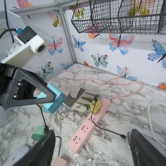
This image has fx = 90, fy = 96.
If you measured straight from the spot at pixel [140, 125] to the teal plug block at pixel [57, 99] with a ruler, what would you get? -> 0.325 m
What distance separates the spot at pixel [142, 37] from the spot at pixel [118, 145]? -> 0.429 m
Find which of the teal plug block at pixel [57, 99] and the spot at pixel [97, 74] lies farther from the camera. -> The spot at pixel [97, 74]
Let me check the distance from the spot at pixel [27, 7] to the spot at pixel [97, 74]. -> 0.522 m
